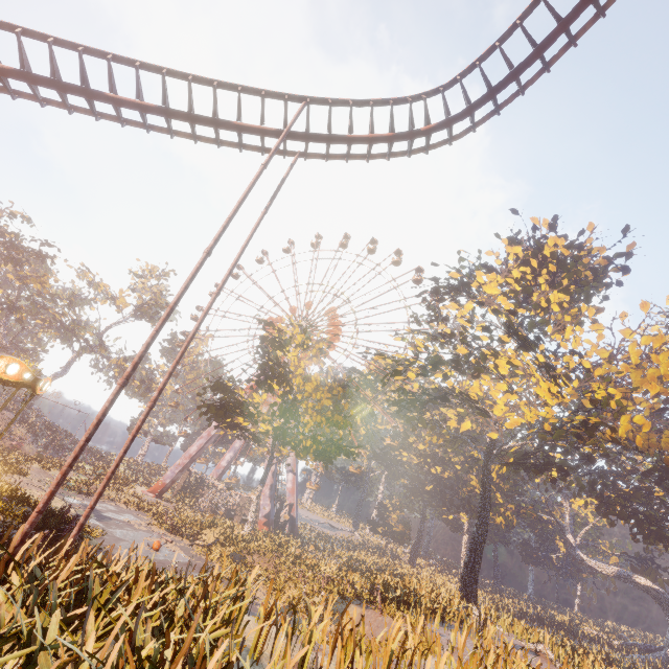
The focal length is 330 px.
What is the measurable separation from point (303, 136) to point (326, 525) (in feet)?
224

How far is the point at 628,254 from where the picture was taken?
28844 millimetres

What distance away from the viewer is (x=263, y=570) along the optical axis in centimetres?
2116

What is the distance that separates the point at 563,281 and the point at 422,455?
34099 mm

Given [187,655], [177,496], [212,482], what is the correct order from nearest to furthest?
[187,655] < [177,496] < [212,482]

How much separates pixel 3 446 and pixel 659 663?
2780 inches

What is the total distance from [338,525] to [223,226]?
76.7m

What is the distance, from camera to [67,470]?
6.51 meters

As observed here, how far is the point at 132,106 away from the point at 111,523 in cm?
2333

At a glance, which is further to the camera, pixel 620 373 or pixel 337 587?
pixel 620 373

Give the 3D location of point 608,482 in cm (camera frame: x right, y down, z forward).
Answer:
(2889, 1557, 3522)

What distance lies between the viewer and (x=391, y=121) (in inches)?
541

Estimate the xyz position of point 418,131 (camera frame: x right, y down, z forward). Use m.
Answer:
(3.50, -8.45, 13.91)

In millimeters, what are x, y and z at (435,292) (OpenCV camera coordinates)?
(10149, -4260, 33656)

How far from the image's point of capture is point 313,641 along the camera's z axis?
6453 millimetres

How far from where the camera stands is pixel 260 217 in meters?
12.8

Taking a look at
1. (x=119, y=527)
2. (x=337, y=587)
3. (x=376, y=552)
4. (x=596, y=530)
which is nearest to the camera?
(x=337, y=587)

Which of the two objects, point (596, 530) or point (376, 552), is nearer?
point (376, 552)

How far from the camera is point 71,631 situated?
16.2ft

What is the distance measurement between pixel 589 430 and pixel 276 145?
985 inches

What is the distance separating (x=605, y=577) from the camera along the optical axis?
170ft

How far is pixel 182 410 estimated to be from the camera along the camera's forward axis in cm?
7712

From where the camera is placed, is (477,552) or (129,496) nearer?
(477,552)
